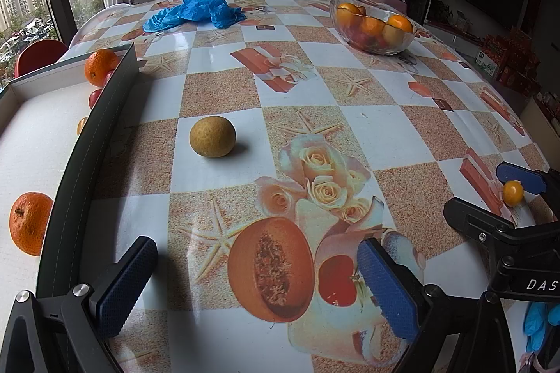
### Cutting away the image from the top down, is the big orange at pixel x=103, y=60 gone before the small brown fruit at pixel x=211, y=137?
yes

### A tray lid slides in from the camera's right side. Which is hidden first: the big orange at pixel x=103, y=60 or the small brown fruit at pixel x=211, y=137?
the small brown fruit

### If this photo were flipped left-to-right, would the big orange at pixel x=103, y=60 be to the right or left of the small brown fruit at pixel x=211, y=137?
right

